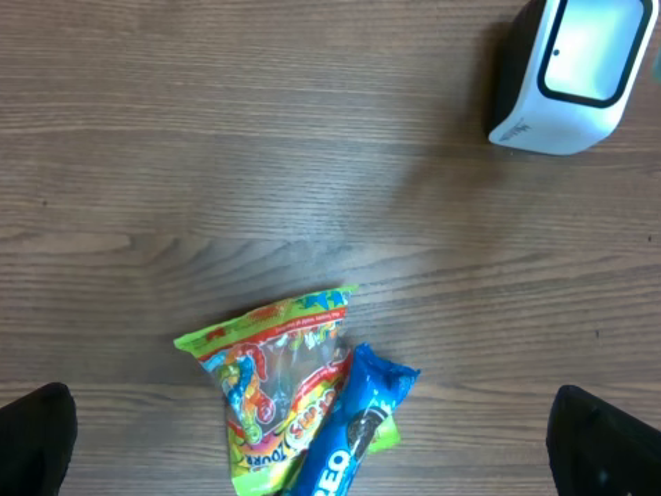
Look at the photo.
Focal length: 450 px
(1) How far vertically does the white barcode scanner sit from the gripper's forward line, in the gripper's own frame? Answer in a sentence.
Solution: In the gripper frame, the vertical correction needed to align with the white barcode scanner is 6.0 cm up.
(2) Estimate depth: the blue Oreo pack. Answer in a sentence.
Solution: The range from the camera to the blue Oreo pack is 34.2 cm.
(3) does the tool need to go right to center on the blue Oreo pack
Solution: Yes.
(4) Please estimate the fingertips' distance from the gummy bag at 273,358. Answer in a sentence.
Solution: The gummy bag at 273,358 sits 23.9 cm from the gripper's fingertips.
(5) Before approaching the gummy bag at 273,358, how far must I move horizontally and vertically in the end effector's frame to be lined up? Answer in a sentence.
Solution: To center the gummy bag at 273,358 on the tool axis, the gripper moves 2.3 cm left and 14.3 cm down.
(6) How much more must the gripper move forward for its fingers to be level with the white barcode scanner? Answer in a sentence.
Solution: Depth-wise, along the approach, the white barcode scanner lies in front of the fingers by 30.3 cm.
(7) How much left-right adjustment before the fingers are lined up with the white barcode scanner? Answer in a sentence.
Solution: Lining my fingers up with the white barcode scanner takes a sideways move of 20.4 cm right.
